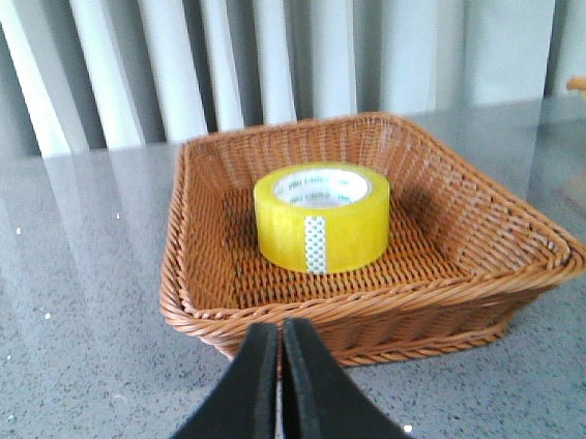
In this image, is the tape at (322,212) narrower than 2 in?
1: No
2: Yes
1

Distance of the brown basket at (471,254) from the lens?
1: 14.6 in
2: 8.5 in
1

